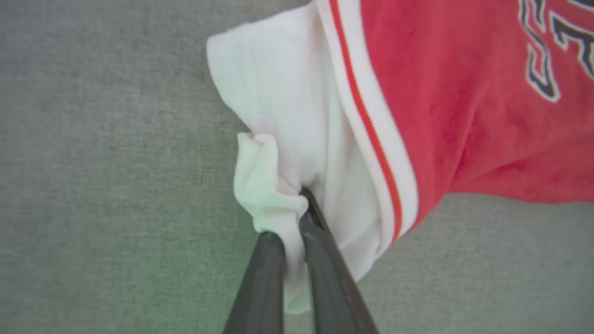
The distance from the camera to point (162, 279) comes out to 3.6 inches.
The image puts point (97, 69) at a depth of 3.4 inches.
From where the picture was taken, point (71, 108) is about 3.4 inches away.
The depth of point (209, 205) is 3.6 inches.
